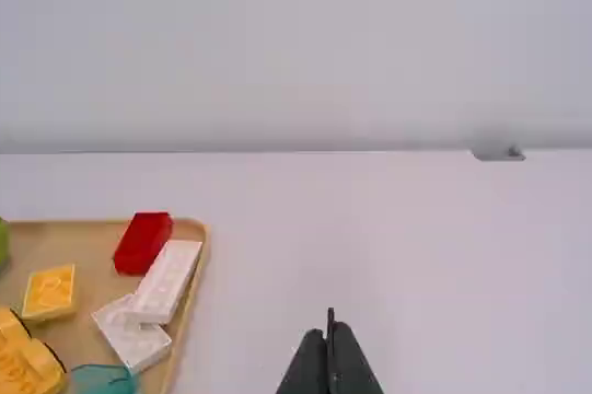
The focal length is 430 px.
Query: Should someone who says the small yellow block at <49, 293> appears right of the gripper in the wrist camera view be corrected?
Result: Yes.
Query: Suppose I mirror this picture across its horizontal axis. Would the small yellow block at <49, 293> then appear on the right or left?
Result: Left.
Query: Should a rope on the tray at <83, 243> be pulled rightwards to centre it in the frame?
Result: Yes.
